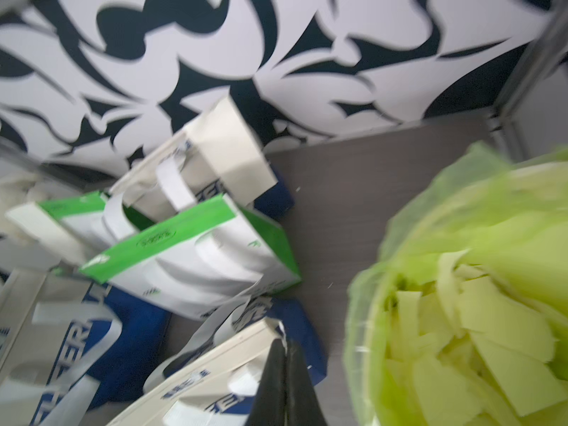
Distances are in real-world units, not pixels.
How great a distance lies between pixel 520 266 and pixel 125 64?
26.28 inches

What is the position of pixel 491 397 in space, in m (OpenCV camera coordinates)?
(0.238, 0.198, 0.262)

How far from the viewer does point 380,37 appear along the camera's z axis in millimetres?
386

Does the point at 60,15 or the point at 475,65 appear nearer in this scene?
the point at 60,15

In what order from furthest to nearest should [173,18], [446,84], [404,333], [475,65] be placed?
1. [446,84]
2. [475,65]
3. [173,18]
4. [404,333]

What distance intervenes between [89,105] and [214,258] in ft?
1.66

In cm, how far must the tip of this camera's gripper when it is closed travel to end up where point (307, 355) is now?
27.9

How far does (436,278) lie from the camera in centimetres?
30.6

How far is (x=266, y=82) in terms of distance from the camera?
0.47 meters

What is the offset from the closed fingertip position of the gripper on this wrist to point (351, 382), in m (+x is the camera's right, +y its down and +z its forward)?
(0.038, 0.047, 0.051)

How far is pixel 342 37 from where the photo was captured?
38.9 centimetres

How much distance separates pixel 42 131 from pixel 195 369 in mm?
709

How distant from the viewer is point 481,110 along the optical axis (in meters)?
0.48

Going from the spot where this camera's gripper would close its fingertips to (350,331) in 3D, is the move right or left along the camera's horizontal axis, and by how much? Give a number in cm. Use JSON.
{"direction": "right", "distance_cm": 4.0}

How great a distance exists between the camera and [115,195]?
30.4 centimetres

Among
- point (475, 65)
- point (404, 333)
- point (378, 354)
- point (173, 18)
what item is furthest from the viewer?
point (475, 65)

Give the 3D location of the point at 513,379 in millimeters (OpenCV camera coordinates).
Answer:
(266, 179, 263)

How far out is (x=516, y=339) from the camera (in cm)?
28.3

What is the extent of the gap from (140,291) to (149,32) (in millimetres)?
381

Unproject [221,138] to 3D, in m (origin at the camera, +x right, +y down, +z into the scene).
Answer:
(-0.085, -0.095, 0.331)

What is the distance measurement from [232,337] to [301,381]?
0.17 m

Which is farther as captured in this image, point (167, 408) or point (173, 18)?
point (173, 18)

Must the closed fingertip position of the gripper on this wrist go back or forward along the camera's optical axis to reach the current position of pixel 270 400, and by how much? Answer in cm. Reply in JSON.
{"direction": "back", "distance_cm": 3.1}

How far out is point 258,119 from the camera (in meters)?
0.55

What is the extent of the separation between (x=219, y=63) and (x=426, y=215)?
0.44 meters

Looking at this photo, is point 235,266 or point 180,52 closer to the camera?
point 235,266

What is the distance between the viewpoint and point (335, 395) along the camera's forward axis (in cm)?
38.4
